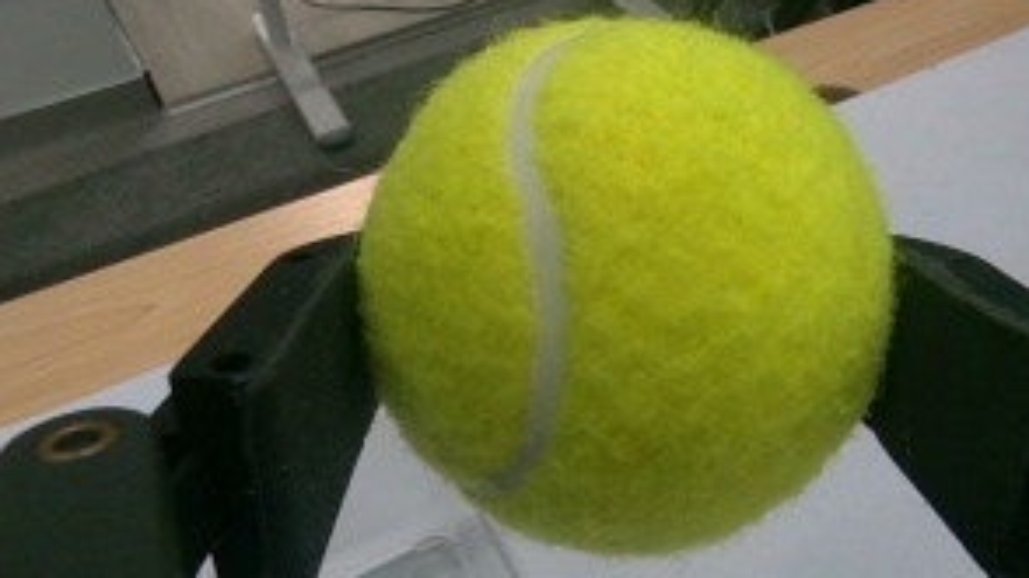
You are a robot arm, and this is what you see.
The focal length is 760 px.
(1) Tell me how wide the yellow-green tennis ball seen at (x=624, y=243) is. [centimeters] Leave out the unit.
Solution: 6.6
